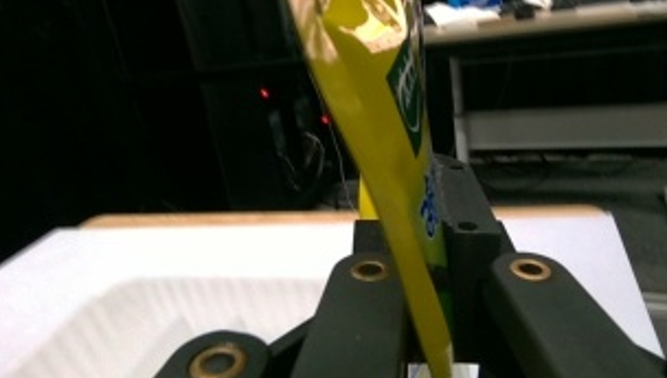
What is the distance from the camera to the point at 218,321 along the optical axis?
38.5 cm

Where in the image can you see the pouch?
[378, 97]

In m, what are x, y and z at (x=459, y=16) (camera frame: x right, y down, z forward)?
(0.365, -0.499, 1.335)

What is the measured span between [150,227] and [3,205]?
35.77 inches

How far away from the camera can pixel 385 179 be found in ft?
0.209

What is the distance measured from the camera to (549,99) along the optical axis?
5.913ft

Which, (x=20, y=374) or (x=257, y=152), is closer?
(x=20, y=374)

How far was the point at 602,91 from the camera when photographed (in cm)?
170.1

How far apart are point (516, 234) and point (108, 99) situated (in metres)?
1.414

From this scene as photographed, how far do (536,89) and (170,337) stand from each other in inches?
69.37

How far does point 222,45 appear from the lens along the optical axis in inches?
64.90

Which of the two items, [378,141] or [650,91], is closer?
[378,141]

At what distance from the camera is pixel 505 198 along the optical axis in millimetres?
1833

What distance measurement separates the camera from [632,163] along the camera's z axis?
1854 mm

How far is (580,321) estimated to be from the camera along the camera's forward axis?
0.192ft

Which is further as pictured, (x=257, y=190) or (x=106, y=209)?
(x=257, y=190)

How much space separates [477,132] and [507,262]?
1.775 meters

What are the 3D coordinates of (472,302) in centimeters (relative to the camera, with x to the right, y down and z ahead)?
(2.4, 1.9, 8.0)
